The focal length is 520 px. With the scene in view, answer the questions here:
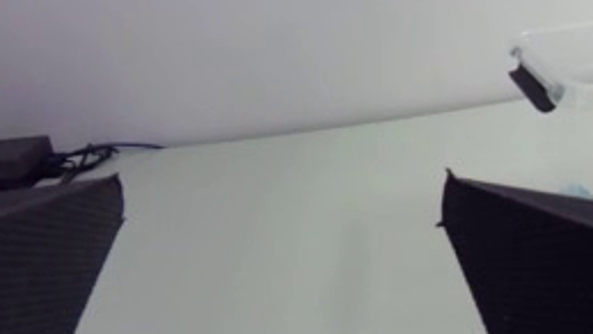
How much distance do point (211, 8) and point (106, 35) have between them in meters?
0.18

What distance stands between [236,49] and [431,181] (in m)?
0.37

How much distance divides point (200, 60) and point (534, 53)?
1.705 feet

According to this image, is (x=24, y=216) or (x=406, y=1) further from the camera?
(x=406, y=1)

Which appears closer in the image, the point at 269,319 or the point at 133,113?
the point at 269,319

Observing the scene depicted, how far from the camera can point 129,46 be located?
2.585 ft

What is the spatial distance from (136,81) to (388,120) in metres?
0.41

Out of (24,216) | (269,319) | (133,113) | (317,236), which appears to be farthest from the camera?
(133,113)

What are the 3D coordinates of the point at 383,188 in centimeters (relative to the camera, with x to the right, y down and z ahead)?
(10.1, 2.7, 60.2)

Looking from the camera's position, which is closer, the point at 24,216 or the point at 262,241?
the point at 24,216

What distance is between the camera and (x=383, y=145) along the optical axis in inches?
28.26

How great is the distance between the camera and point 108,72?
2.650 feet

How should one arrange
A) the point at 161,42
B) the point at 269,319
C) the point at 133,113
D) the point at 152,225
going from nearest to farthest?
1. the point at 269,319
2. the point at 152,225
3. the point at 161,42
4. the point at 133,113

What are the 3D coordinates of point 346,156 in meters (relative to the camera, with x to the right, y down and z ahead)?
(0.068, -0.013, 0.706)

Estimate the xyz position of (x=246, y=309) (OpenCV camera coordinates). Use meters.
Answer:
(-0.042, 0.126, 0.440)

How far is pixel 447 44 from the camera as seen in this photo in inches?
29.70

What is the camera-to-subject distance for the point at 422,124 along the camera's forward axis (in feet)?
2.48

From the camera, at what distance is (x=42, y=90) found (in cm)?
83.0

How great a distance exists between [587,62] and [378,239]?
263mm

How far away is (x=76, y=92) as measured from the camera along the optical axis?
2.713 ft

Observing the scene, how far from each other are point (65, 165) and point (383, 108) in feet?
1.73

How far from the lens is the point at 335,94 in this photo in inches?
31.58

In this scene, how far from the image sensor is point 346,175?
25.70 inches
